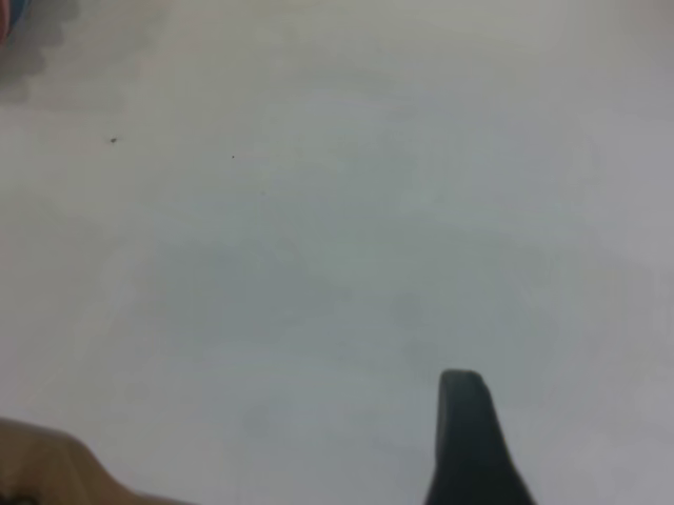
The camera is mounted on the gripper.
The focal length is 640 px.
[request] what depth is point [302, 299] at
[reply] 48.0 centimetres
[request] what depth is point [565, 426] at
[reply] 43.2 centimetres
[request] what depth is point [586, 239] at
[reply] 50.7 centimetres
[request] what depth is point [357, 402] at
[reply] 44.0 centimetres
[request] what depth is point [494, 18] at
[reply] 63.9 centimetres
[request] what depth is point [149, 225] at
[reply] 51.4 centimetres
